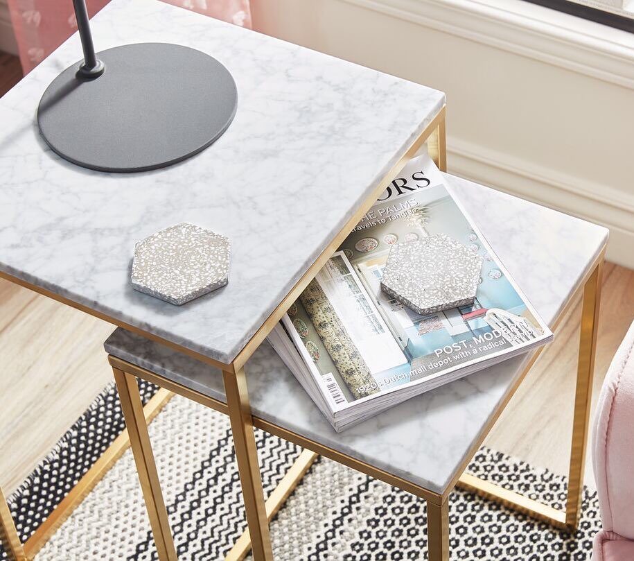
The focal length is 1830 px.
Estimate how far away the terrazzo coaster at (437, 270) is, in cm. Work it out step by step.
Endpoints: (382, 274), (480, 274)
Real size: about 9.5 cm
Apparent size = 480 - 382 = 98 px
Distance = focal length * real size / apparent size = 1830 * 9.5 / 98 = 177.4 cm
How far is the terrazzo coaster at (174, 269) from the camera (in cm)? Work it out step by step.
Endpoints: (130, 264), (229, 264)
Real size: about 9.2 cm
Apparent size = 229 - 130 = 99 px
Distance = focal length * real size / apparent size = 1830 * 9.2 / 99 = 170.1 cm
